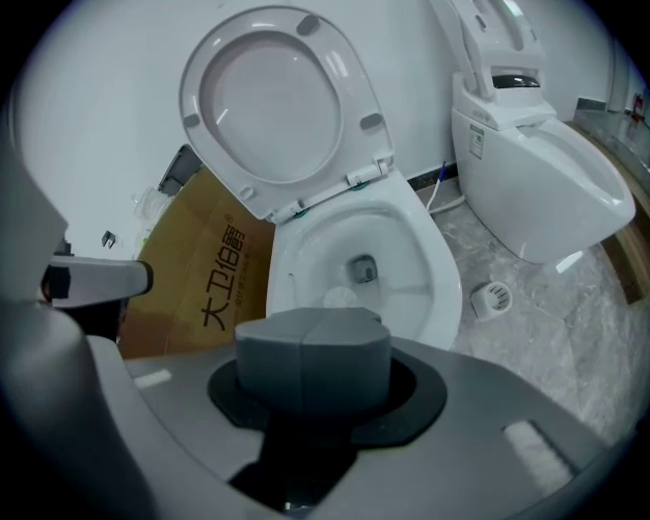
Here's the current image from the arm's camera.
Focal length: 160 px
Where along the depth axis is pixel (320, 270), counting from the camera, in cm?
Estimated at 43.7 cm.
